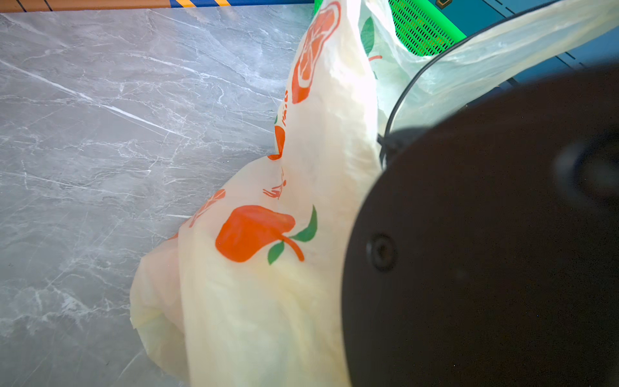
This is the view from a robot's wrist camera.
Prompt: Kindly provide the distance between the spot at (89, 225) and the spot at (168, 210).
[a] 12.6 centimetres [b] 8.0 centimetres [c] 3.2 centimetres [d] 5.0 centimetres
Response: [b]

Prompt: Estimate the distance between the camera and the spot at (108, 302).
[a] 10.7 centimetres [b] 22.1 centimetres
Response: [b]

Prompt: Report the depth value at the spot at (109, 292).
[a] 75.7 centimetres [b] 50.5 centimetres [c] 22.5 centimetres [d] 33.7 centimetres
Response: [c]

Prompt: What is the direct line distance between the spot at (108, 302) and the spot at (109, 292) (centimetres)?
Response: 0.9 centimetres

Prompt: Of the two, the spot at (275, 83) and the spot at (71, 209), which is closest to the camera?
[a] the spot at (71, 209) [b] the spot at (275, 83)
Response: [a]

Prompt: What's the distance to the spot at (89, 225) from the camera position?
[a] 24.7 centimetres [b] 14.1 centimetres [c] 8.1 centimetres [d] 4.6 centimetres
Response: [a]

Prompt: From where this photo was taken, how far away is the spot at (263, 55)?
[a] 45.1 centimetres [b] 22.2 centimetres
Response: [a]

